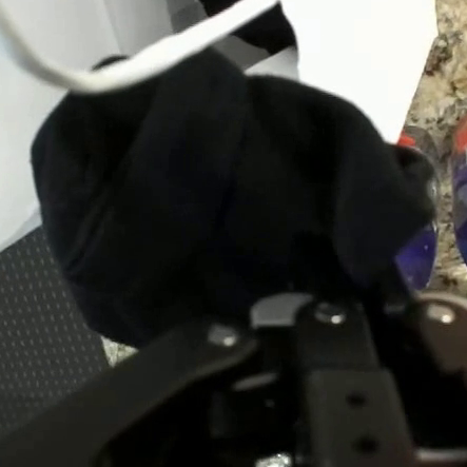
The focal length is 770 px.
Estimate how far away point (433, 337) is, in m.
0.124
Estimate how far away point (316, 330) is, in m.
0.124
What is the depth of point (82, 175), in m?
0.147
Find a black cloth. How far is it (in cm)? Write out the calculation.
Location: (228, 193)
Edges: (48, 237), (385, 144)
Apparent size = √((385 − 48)² + (237 − 144)²) = 350 px
Real size ≈ 6.7 cm
Depth = focal length × real size / apparent size = 770 × 6.7 / 350 = 14.7 cm
